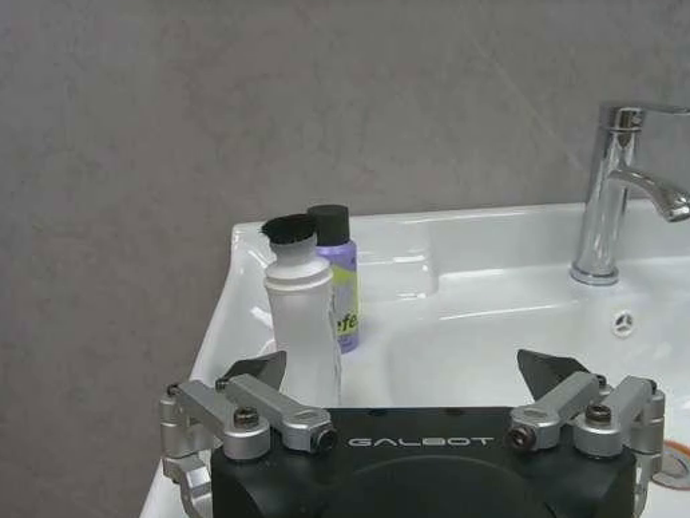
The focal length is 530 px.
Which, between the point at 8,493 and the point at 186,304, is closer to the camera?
the point at 186,304

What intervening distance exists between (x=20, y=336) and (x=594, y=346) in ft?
2.08

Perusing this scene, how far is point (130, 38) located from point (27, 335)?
1.161 ft

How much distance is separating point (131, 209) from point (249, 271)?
0.15 metres

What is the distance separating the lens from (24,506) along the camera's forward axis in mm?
703

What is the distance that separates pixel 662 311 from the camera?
53.1cm

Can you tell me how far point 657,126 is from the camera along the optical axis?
59.2 cm

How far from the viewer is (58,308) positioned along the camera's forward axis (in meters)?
0.61

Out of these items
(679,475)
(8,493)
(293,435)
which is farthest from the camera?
(8,493)

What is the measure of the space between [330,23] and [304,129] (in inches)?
4.35

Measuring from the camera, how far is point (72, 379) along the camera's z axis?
2.117 ft

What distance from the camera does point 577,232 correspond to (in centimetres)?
60.0

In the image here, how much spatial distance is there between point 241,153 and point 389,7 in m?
0.22

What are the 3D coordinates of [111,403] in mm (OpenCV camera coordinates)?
(-283, 175, 661)

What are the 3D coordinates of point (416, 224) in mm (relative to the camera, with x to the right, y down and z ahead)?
(80, -39, 583)

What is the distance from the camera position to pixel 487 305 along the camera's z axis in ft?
1.77

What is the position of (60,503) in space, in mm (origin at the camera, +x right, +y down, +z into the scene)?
(-365, 315, 706)

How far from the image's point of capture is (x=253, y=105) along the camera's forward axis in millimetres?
552

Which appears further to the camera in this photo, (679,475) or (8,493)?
(8,493)

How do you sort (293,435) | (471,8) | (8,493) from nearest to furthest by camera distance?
(293,435)
(471,8)
(8,493)

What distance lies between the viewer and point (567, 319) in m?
0.53

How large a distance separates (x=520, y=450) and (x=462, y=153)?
49.3 centimetres

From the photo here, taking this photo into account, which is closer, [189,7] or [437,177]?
[189,7]
